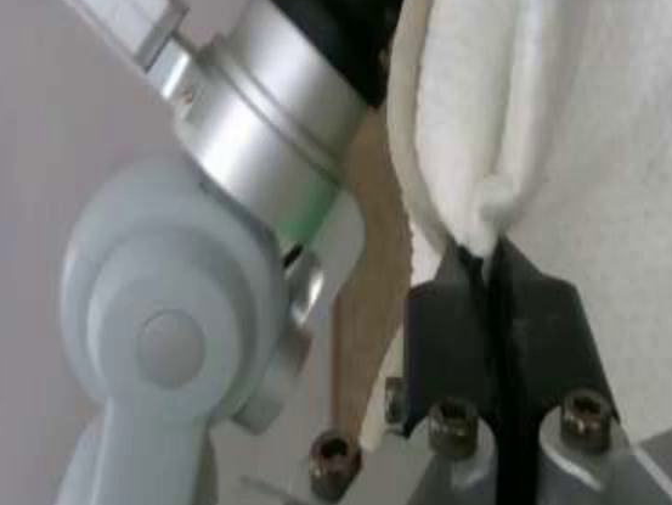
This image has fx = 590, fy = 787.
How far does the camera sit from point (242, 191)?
Roughly 23.5 centimetres from the viewpoint.
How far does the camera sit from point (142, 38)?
Roughly 23.3 centimetres from the viewpoint.
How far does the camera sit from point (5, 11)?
Roughly 60.9 centimetres from the viewpoint.
